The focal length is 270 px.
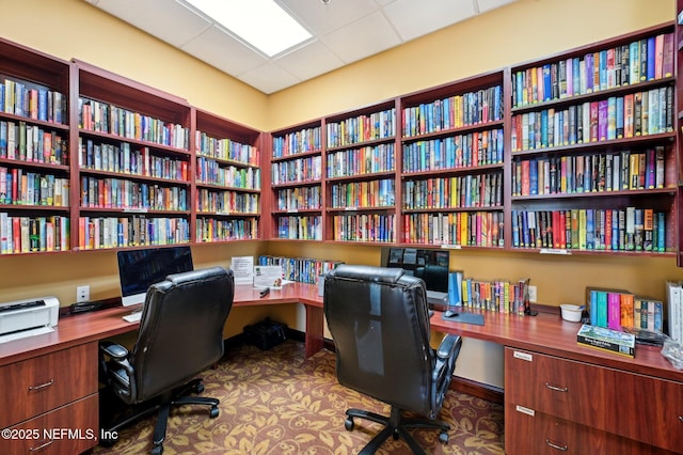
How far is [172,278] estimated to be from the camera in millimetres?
1500

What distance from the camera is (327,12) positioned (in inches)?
82.7

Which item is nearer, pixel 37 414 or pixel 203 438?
pixel 37 414

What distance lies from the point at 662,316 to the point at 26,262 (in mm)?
3953

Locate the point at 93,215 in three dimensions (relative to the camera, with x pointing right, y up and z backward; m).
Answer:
(-1.89, 0.09, -2.09)

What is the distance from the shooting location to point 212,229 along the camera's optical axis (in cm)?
273

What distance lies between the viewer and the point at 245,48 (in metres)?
2.54

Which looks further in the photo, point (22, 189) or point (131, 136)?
point (131, 136)

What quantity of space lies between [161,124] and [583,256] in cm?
336

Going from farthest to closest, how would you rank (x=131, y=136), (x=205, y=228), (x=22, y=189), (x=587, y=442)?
(x=205, y=228), (x=131, y=136), (x=22, y=189), (x=587, y=442)

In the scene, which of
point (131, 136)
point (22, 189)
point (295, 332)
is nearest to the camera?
point (22, 189)

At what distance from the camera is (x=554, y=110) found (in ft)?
5.87

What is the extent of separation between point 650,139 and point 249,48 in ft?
9.80

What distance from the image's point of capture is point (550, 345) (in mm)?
1434

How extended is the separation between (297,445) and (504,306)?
167 cm

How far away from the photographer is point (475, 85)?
2084mm

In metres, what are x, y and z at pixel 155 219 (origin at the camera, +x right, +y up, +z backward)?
(-1.56, 0.07, -2.30)

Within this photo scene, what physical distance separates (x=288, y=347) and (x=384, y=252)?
1672mm

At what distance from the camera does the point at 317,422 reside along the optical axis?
1.91 m

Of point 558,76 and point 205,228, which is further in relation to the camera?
point 205,228

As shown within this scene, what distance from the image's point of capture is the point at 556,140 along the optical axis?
1758 mm

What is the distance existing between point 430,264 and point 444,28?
1.96 meters

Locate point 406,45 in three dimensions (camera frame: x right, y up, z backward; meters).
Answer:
(0.59, 1.65, -2.49)
